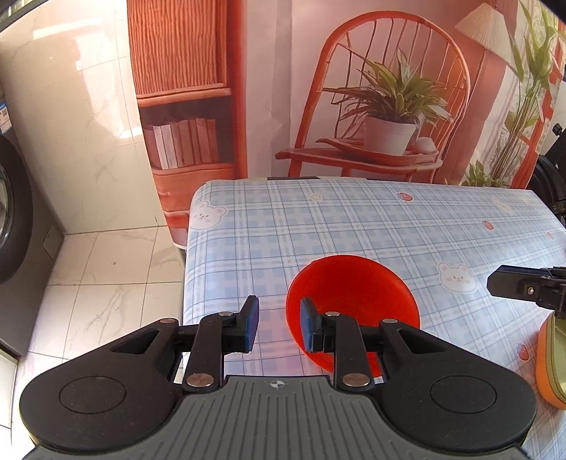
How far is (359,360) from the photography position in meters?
0.068

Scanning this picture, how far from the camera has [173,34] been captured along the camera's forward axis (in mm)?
329

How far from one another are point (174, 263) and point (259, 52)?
0.777 m

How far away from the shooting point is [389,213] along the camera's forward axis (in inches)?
15.07

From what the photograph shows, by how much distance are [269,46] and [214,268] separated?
0.385 metres

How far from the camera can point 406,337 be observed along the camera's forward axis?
3.19 inches

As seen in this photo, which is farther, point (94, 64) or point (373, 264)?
point (94, 64)

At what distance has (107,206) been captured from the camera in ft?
3.100

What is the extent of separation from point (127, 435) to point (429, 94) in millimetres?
672

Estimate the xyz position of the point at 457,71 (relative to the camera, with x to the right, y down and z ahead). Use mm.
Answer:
(416, -385, 408)

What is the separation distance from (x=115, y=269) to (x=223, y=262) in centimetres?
82.8

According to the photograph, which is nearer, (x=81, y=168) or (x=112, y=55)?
(x=112, y=55)

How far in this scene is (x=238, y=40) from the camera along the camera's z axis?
360mm

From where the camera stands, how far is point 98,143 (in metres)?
0.742

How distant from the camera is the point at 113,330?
0.731m

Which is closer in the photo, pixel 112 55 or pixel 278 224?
pixel 278 224

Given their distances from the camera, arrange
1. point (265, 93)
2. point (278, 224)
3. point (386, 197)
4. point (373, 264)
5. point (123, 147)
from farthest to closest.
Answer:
point (123, 147) > point (265, 93) > point (386, 197) > point (278, 224) > point (373, 264)

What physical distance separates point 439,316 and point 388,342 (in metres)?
0.245

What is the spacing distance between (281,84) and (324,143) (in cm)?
16.9

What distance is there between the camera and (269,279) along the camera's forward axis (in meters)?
0.289

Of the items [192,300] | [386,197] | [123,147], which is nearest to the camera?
[192,300]

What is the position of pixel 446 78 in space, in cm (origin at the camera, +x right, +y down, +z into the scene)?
(38.8, -36.4, 42.6)

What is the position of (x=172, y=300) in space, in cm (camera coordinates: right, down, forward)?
(-35.5, 21.1, 83.5)
